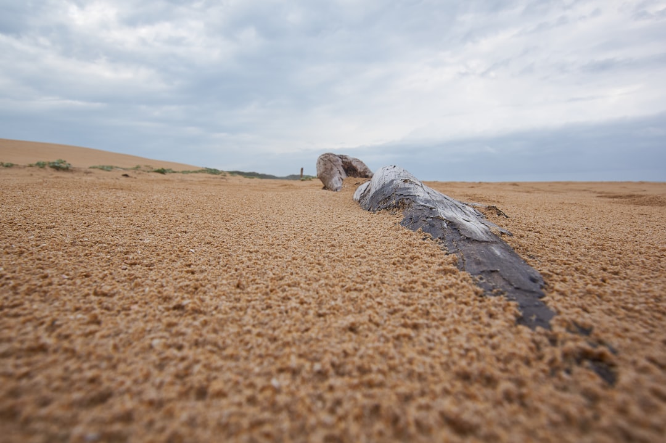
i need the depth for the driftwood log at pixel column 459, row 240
~896 mm.
